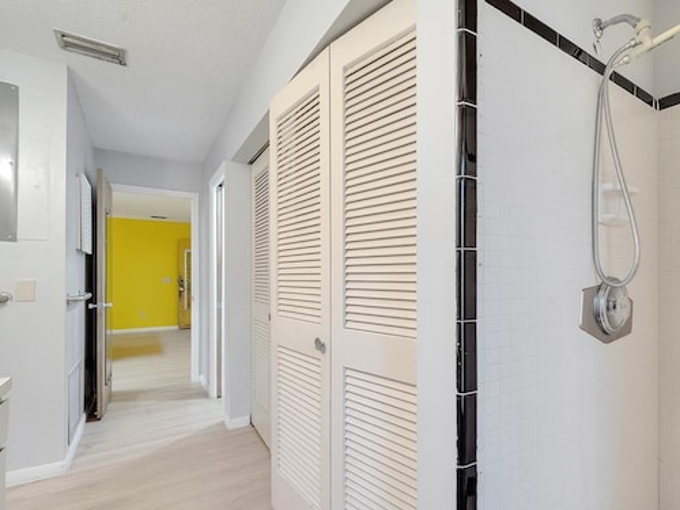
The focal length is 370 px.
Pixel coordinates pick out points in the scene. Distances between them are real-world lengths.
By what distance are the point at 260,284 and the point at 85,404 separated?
1.89 m

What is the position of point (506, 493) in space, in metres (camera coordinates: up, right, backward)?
(-0.56, 0.39, -0.82)

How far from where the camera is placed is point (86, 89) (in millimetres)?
2704

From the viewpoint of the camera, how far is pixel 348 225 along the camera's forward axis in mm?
1256

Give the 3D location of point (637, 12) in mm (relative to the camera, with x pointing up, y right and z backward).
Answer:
(855, 1052, -1251)

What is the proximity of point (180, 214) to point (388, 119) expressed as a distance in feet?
23.1

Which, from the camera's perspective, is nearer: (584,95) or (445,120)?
(445,120)

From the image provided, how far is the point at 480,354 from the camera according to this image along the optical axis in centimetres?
79

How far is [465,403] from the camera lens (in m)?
0.76

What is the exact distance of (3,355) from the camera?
222 cm

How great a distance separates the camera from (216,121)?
3184 millimetres

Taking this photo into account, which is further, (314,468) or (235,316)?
(235,316)

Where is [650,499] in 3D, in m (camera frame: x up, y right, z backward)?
(-0.88, 1.11, -1.20)

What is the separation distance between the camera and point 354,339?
121cm

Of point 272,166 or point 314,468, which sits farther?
point 272,166

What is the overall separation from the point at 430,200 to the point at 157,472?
234 cm

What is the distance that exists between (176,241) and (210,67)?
22.6ft

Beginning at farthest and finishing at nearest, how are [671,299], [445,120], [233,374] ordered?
[233,374], [671,299], [445,120]

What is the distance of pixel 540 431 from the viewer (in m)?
0.89

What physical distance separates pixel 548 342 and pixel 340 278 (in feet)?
2.18

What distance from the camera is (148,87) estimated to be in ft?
8.77

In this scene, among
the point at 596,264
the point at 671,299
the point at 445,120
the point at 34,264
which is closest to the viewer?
the point at 445,120

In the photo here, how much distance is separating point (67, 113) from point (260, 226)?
1.27 metres
